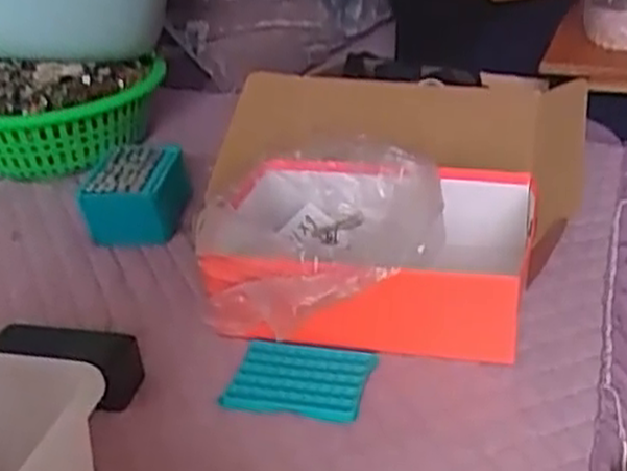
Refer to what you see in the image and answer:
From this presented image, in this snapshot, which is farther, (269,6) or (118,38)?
(269,6)

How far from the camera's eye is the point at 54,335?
0.77m

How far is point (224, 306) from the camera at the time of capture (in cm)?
75.1

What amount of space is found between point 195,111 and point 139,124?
21.7 cm

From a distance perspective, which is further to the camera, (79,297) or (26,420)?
(79,297)

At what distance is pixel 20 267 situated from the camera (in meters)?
0.95

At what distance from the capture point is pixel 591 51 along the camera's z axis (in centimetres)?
112.4

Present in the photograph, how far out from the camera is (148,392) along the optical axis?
74.8cm

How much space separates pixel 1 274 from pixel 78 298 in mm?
109

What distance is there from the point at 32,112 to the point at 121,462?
1.765 ft

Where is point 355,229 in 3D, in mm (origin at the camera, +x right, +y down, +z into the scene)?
(45, -7, 889)

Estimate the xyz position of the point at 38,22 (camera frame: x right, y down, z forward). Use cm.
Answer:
(-34.4, -26.7, 107.3)

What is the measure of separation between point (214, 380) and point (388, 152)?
0.961 ft

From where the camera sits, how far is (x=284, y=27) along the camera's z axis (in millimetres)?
1388

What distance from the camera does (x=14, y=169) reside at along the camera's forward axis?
3.569ft

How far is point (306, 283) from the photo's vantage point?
712 millimetres

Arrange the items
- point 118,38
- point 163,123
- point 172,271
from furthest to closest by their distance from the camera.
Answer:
point 163,123 → point 118,38 → point 172,271

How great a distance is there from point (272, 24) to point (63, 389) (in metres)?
0.91

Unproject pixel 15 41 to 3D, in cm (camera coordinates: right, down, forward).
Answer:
(-38.1, -24.8, 109.7)

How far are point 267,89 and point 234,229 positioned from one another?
18.52 inches

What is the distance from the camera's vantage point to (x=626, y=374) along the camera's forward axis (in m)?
0.78

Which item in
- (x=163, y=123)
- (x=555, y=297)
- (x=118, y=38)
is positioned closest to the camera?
(x=555, y=297)

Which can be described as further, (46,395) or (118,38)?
(118,38)
